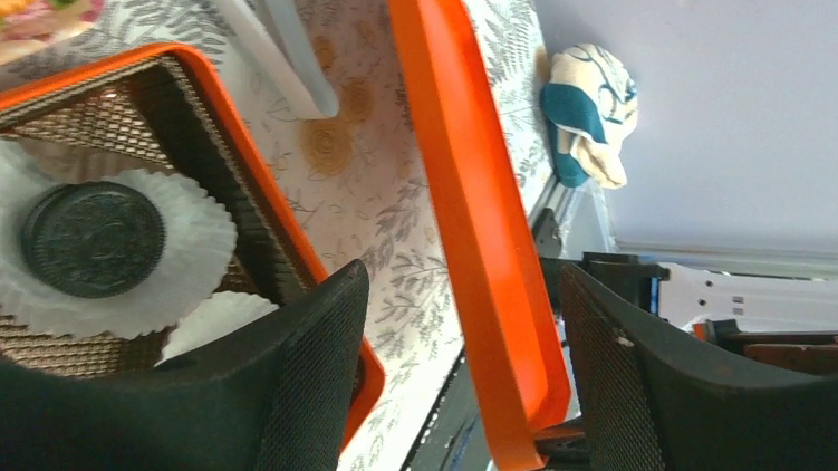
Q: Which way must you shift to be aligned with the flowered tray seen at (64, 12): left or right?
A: left
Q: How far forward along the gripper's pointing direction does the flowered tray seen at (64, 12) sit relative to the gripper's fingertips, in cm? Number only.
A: 9.5
